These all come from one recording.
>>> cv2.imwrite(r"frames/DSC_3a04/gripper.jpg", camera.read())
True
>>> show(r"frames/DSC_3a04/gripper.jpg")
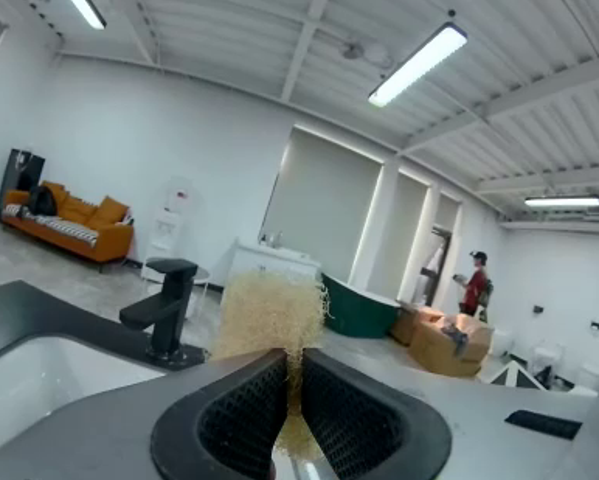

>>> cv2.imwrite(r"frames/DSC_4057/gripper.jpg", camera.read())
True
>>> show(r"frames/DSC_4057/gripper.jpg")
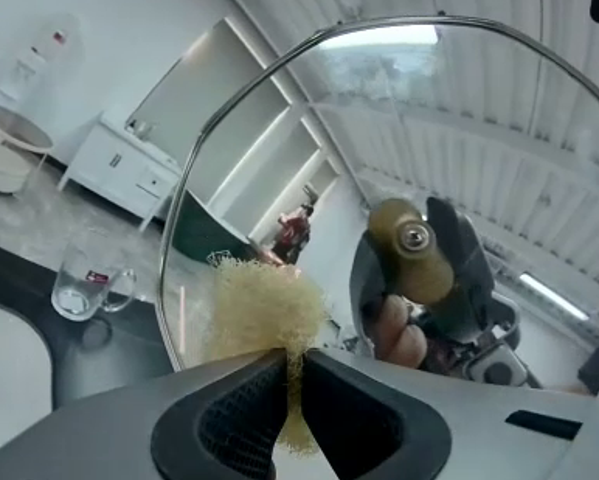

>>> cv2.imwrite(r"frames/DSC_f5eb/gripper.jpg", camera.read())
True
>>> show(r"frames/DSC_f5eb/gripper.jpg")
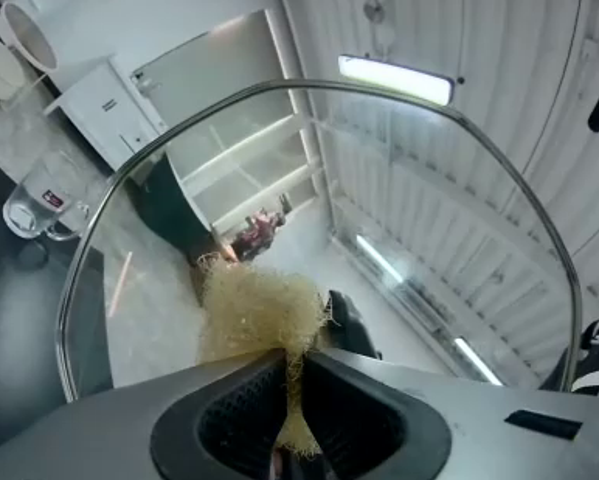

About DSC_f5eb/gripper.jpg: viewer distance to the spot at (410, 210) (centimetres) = 304
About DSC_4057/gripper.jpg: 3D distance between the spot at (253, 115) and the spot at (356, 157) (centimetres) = 209
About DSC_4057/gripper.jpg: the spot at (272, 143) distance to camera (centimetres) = 334
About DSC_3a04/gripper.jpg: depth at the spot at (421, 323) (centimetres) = 274
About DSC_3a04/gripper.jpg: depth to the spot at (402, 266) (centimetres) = 378
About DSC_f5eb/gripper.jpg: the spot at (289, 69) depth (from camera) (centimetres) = 282
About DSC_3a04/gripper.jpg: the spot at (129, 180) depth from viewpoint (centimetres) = 260
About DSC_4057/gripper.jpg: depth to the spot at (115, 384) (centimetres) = 19
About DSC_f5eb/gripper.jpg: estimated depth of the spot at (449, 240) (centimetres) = 265
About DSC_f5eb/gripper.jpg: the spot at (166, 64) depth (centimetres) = 203
